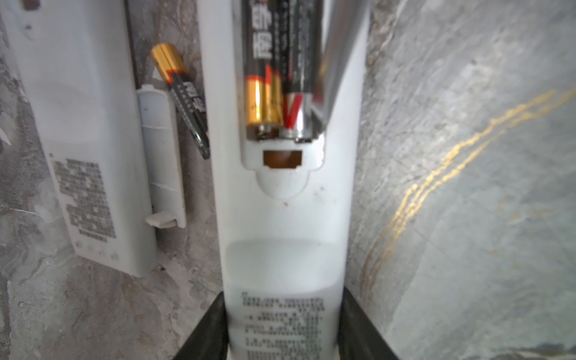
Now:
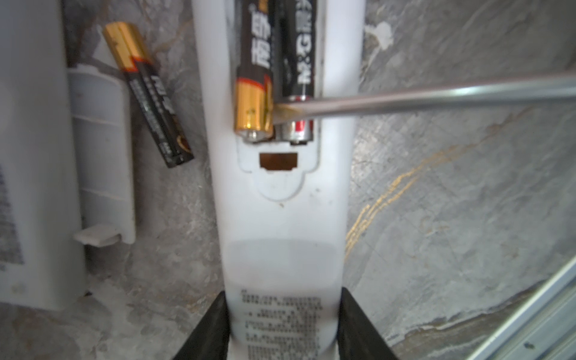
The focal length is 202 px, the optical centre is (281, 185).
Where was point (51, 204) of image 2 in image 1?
[130, 193]
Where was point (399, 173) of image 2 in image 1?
[456, 141]
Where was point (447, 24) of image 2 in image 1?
out of view
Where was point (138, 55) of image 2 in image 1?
[175, 68]
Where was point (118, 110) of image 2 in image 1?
[168, 116]
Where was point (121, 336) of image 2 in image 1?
[187, 308]
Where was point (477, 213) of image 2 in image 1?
out of view
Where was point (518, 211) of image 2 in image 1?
out of view
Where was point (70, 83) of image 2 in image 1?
[139, 100]
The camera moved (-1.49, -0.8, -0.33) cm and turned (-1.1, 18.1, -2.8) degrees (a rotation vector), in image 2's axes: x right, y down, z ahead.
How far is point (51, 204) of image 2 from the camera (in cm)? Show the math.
Match in image 1: (130, 193)
Lens distortion: small
Corrected for the turn = (130, 193) rotated by (1.1, -18.1, 2.8) degrees = (-6, 179)
Shift in x = -6 - 51 = -57 px
Pixels from centre = -6 - 281 = -287 px
Depth = (focal length · move right - pixels from centre · move ahead) / shift = (202 · (-1.49) - (-287) · (-0.33)) / (-57) = (-300.98 - 94.71) / (-57) = -395.69 / (-57) = 6.9 cm
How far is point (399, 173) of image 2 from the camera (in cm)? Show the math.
Match in image 1: (456, 141)
Lens distortion: small
Corrected for the turn = (456, 141) rotated by (1.1, -18.1, 2.8) degrees = (368, 151)
Shift in x = 368 - 399 = -31 px
Pixels from centre = 368 - 281 = 87 px
Depth = (focal length · move right - pixels from centre · move ahead) / shift = (202 · (-1.49) - 87 · (-0.33)) / (-31) = (-300.98 - (-28.71)) / (-31) = -272.27 / (-31) = 8.8 cm
